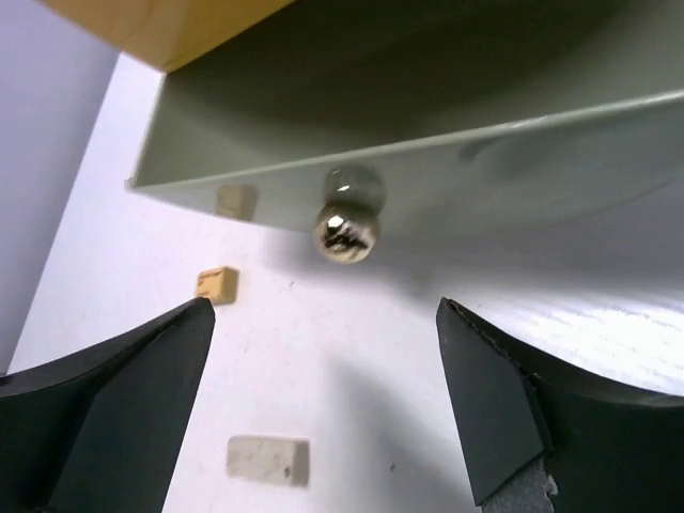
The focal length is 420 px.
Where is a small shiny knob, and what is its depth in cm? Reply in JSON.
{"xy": [347, 227], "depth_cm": 14.3}
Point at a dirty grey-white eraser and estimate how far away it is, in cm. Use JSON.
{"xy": [269, 460], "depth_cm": 22.2}
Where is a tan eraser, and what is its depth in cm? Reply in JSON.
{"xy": [217, 283], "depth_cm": 28.4}
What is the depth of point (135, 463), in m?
0.096
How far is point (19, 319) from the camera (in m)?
0.696
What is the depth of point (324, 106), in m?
0.211
